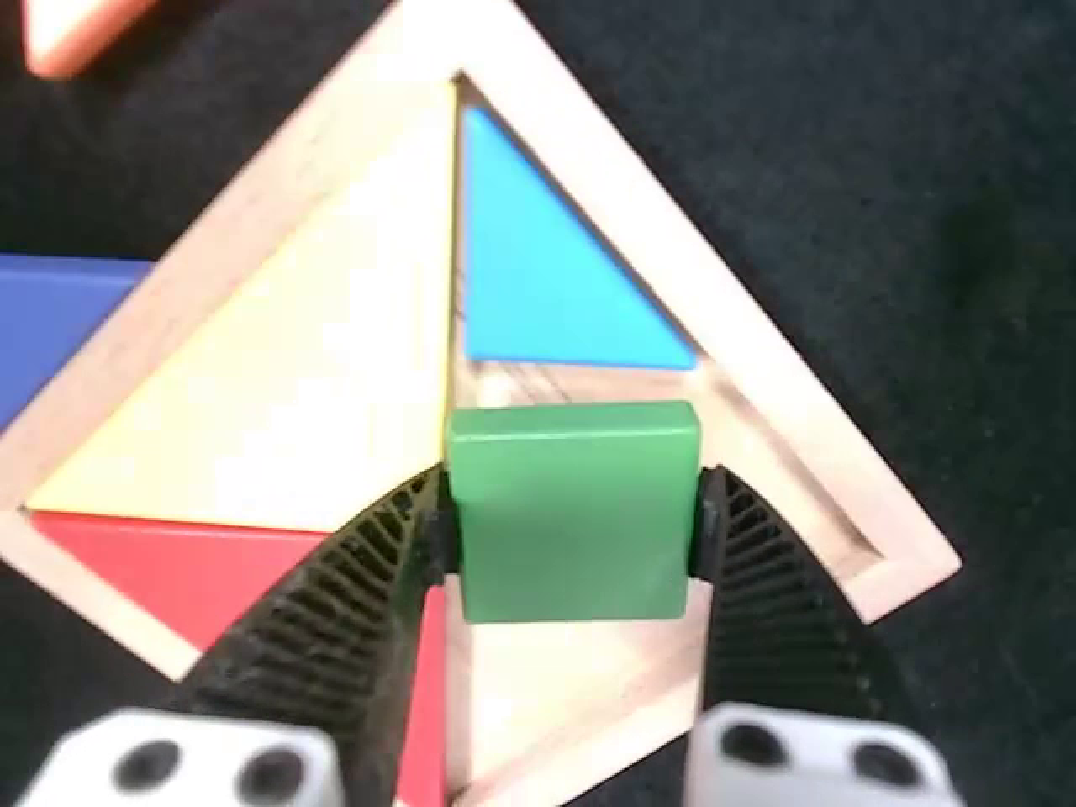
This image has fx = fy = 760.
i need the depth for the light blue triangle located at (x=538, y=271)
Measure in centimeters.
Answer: 11.3 centimeters
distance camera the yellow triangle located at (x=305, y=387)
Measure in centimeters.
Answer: 11.9 centimeters
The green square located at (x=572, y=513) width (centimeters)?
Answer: 3.6 centimeters
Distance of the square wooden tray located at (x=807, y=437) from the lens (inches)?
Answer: 5.0 inches
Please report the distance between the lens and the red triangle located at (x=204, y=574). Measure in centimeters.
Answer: 13.2 centimeters
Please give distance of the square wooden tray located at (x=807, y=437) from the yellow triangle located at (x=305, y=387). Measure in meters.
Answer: 0.082 meters
